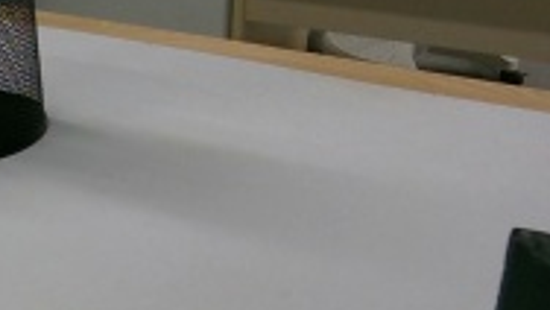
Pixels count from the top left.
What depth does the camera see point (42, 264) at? 0.235 meters
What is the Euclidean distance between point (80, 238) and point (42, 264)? 0.022 meters
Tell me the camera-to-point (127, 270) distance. 0.238 meters
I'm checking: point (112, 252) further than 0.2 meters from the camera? yes
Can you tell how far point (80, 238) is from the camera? 0.253 meters
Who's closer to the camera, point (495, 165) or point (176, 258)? point (176, 258)
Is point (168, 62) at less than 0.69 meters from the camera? yes
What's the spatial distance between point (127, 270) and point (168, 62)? 0.233 meters
